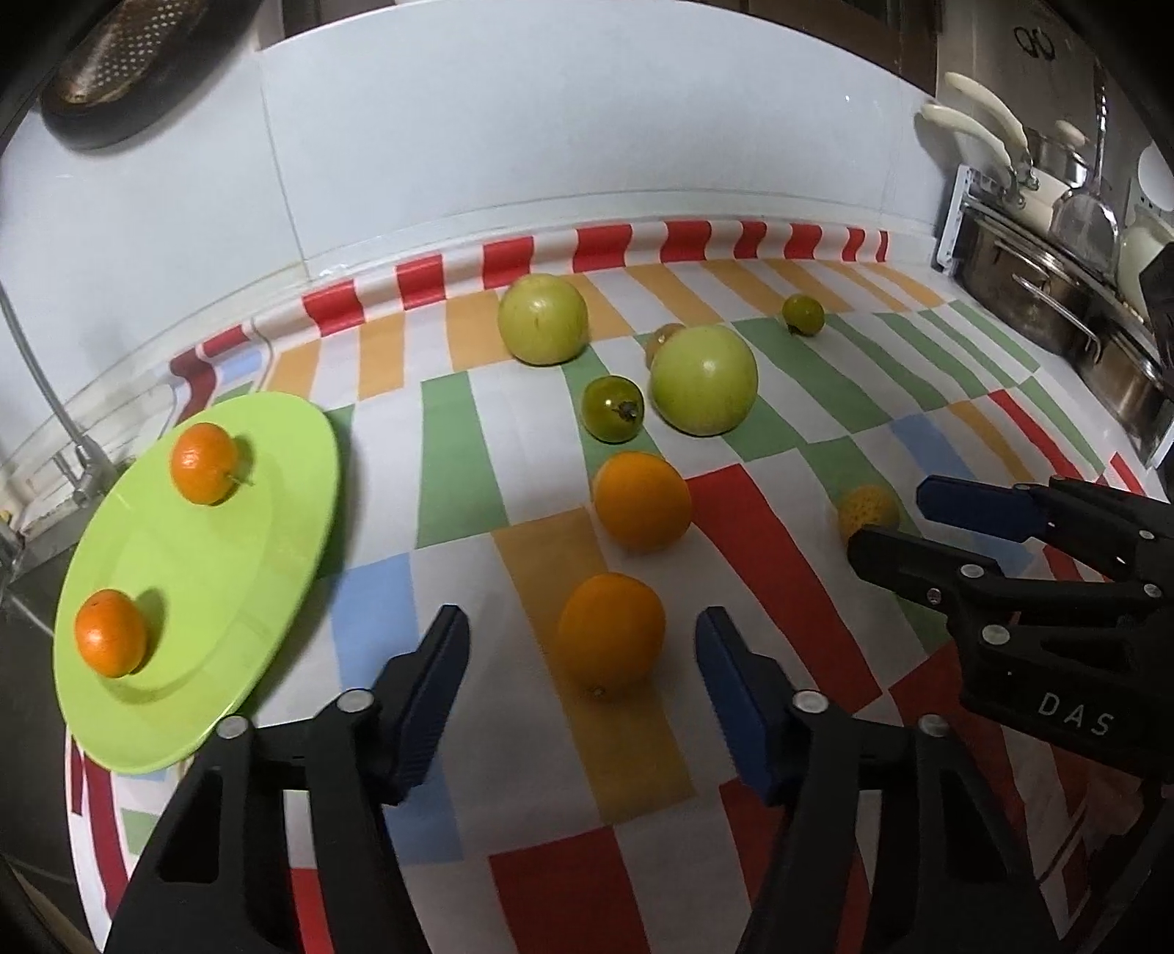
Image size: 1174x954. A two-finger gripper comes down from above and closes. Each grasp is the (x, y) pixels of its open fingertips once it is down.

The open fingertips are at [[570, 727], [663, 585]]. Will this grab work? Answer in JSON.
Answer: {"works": true}

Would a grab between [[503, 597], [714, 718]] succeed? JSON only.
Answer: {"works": true}

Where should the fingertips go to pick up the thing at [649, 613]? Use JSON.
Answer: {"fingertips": [[525, 643], [699, 648]]}

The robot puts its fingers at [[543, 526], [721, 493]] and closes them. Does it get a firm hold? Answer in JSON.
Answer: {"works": true}

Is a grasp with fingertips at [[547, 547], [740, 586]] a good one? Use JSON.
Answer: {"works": false, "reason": "slips"}

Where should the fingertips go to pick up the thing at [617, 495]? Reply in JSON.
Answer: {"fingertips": [[565, 511], [717, 527]]}

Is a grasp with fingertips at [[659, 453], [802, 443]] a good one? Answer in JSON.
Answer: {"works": false, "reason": "misses"}

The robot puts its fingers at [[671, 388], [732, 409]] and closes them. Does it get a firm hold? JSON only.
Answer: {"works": false, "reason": "too_narrow"}

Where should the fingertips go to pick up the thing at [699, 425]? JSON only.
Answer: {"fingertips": [[617, 375], [788, 426]]}

